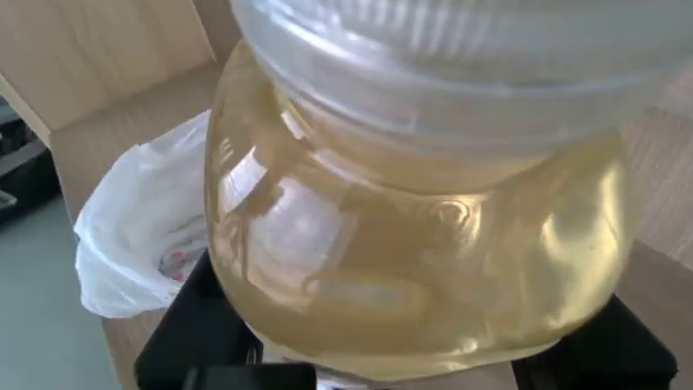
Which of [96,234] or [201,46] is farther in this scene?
[201,46]

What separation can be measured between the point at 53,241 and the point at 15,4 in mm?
1274

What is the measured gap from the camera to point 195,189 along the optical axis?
0.48 meters

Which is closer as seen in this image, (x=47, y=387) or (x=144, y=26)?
(x=144, y=26)

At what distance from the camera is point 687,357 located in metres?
0.33

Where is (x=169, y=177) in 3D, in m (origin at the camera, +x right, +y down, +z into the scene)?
(-0.223, -0.022, 0.478)

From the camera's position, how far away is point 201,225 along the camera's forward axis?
18.80 inches

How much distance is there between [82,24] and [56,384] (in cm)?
108.0

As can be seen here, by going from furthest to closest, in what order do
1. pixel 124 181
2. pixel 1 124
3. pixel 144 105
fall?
pixel 1 124, pixel 144 105, pixel 124 181

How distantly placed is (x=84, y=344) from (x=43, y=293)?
32.4cm

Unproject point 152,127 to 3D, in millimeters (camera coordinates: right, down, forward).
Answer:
(-337, -119, 661)

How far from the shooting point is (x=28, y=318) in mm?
1288

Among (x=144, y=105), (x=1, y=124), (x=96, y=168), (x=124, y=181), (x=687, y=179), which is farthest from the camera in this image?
(x=1, y=124)

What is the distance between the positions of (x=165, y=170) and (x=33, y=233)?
1558 millimetres

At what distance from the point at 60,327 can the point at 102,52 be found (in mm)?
1056

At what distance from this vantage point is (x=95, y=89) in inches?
27.40

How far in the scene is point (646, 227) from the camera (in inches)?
14.79

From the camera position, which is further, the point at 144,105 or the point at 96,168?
the point at 144,105

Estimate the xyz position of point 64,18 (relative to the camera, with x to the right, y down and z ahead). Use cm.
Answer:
(-46.3, -29.0, 61.7)

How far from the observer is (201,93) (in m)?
0.72

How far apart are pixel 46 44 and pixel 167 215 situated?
0.41 m

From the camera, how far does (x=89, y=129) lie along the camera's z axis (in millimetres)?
679

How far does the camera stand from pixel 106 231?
38.0 cm
